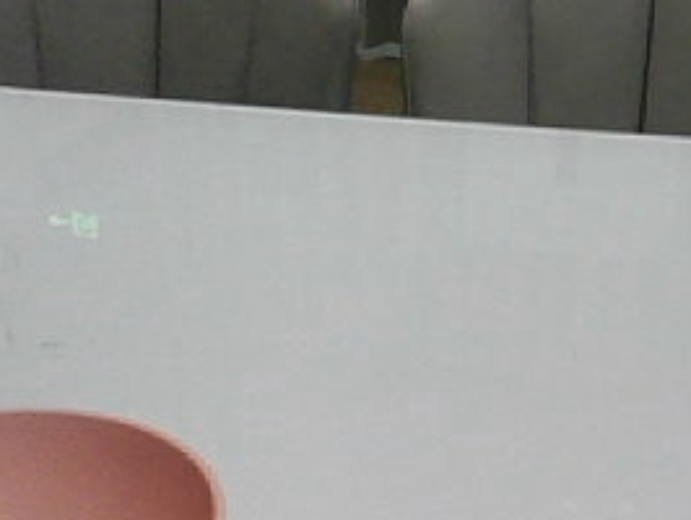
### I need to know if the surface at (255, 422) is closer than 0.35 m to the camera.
No

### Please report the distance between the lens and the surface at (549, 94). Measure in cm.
123.9

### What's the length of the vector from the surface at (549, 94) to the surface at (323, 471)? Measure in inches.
32.5

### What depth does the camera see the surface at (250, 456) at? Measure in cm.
49.1

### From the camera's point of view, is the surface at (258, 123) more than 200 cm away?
No

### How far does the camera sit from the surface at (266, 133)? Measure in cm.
87.3

